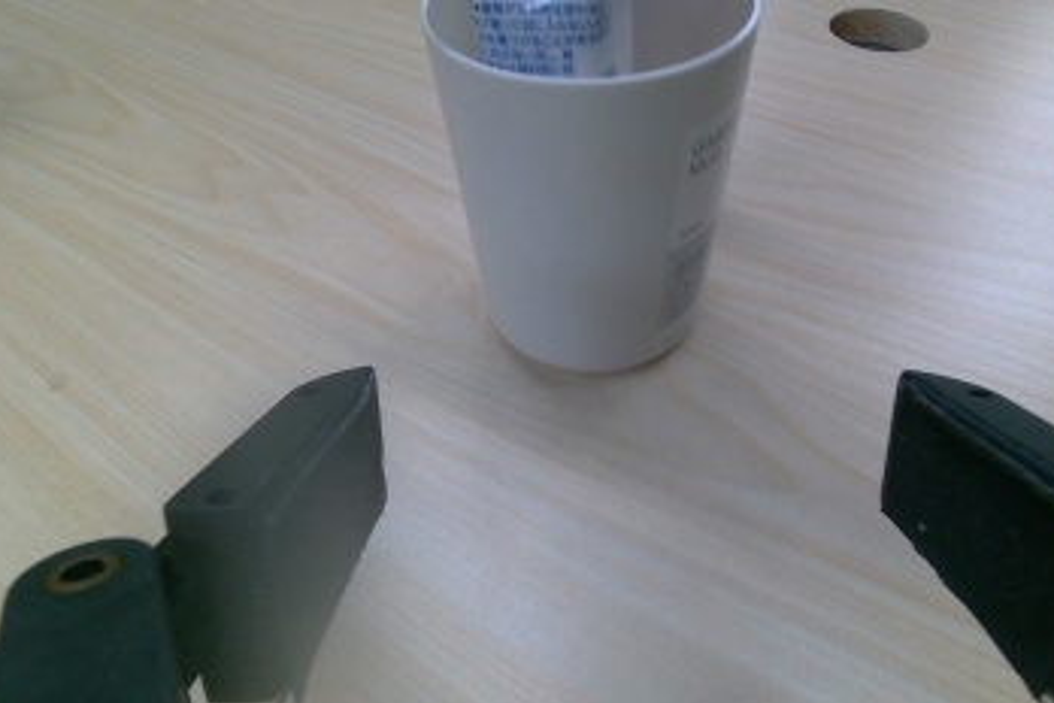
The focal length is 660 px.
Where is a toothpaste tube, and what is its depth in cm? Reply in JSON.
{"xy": [540, 37], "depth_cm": 12.6}
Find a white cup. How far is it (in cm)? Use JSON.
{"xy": [592, 156], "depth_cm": 13.6}
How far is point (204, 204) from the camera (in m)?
0.260
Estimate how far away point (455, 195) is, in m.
0.260
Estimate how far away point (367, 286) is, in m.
0.228
